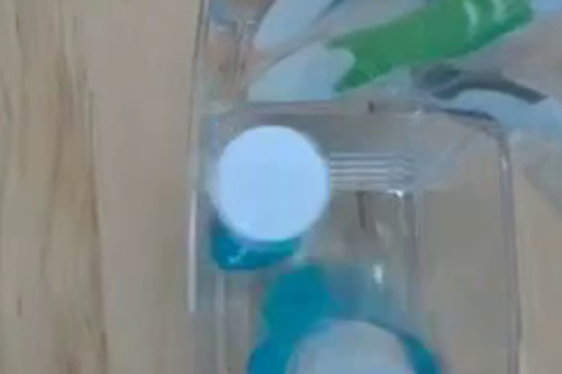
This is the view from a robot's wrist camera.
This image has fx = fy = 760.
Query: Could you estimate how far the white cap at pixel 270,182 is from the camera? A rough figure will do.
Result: 0.14m
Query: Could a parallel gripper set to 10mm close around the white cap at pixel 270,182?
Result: No
